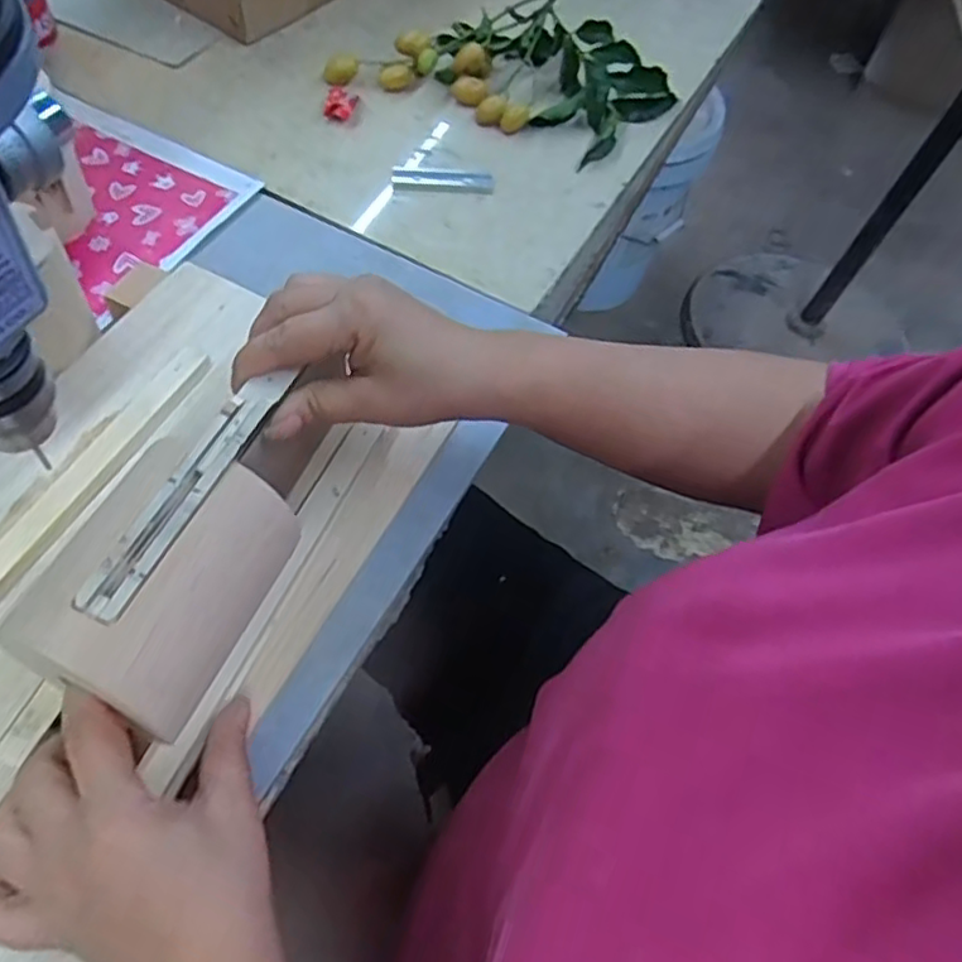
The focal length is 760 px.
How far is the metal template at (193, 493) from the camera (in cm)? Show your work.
Opposite edges: (282, 374), (89, 617)
Actual size ≈ 12.6 cm
Apparent size = √((282 - 89)² + (617 - 374)²) = 310 px
Depth = focal length · actual size / apparent size = 760 · 12.6 / 310 = 30.9 cm
